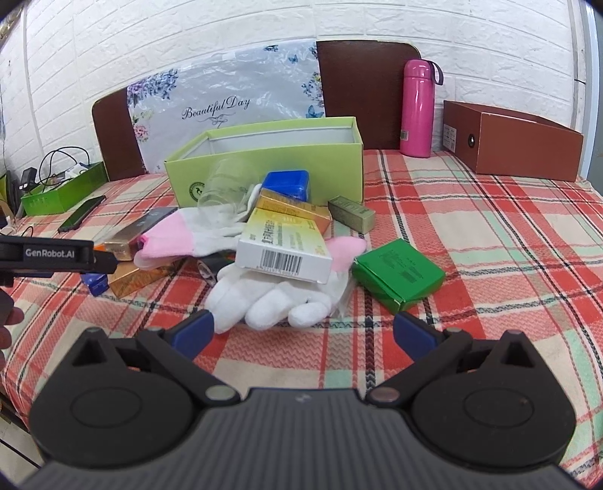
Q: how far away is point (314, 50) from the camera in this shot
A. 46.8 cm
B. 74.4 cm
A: A
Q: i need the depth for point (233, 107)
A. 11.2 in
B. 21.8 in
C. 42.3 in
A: B
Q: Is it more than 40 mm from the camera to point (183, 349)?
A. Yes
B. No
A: A
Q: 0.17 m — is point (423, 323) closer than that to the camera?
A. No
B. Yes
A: B
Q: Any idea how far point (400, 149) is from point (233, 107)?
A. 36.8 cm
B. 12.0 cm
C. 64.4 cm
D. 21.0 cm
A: A
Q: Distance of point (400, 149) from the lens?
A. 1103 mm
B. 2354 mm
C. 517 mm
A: C
